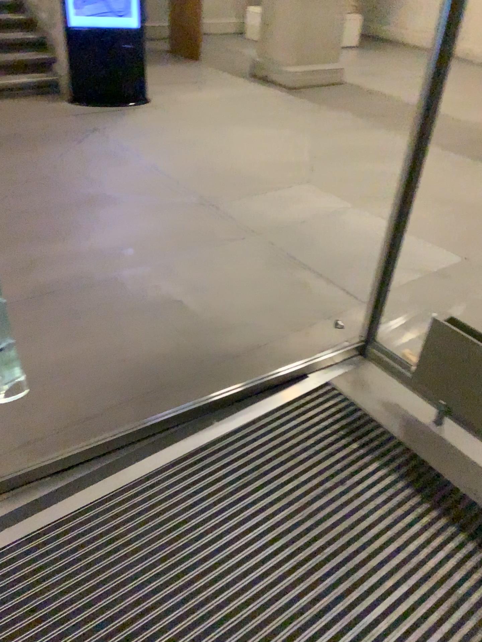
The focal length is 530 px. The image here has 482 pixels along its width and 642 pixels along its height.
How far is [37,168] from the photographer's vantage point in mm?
3775

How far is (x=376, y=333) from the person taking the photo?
2350 millimetres

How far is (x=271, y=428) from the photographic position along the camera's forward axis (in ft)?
6.12

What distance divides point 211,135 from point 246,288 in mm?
2472

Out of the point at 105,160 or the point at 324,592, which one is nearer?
the point at 324,592

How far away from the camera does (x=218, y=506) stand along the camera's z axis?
1.60m

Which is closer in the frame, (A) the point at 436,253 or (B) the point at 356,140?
(A) the point at 436,253

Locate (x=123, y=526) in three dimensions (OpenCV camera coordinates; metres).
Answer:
(-0.33, 0.61, 1.52)

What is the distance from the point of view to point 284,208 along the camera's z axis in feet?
11.3

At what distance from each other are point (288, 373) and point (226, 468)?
0.52 metres

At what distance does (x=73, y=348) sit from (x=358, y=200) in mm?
2292

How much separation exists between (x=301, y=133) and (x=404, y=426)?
359 centimetres

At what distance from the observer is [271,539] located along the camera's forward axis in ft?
4.99

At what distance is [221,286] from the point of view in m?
2.64

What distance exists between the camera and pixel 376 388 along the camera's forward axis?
2.07 m

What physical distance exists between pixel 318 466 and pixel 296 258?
143 centimetres

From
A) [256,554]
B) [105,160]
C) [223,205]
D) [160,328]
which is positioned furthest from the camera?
[105,160]

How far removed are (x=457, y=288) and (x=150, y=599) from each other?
6.91 ft

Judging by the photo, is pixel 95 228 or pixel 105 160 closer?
pixel 95 228

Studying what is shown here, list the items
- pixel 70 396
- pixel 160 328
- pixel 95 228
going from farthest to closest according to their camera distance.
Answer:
pixel 95 228, pixel 160 328, pixel 70 396

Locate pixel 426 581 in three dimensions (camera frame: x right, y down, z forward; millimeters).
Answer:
(508, 728, 1445)

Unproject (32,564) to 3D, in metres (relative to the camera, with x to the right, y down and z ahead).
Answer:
(-0.55, 0.67, 1.41)

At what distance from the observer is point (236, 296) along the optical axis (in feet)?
8.44
